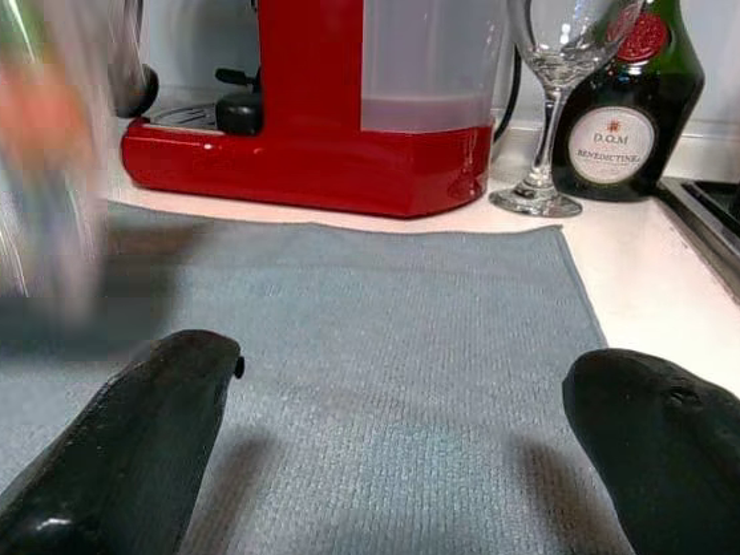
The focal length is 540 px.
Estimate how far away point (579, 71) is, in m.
0.34
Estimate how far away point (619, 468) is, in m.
0.09
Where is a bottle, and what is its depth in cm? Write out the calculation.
Pixel: (623, 118)
Opposite edges: (587, 79), (684, 126)
Size in pixels = sqrt((684 - 587)**2 + (126 - 79)**2) = 108 px
True size ~ 7.6 cm
Distance from the camera = focal length * true size / size in pixels = 540 * 7.6 / 108 = 38.0 cm
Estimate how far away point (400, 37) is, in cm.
29.9
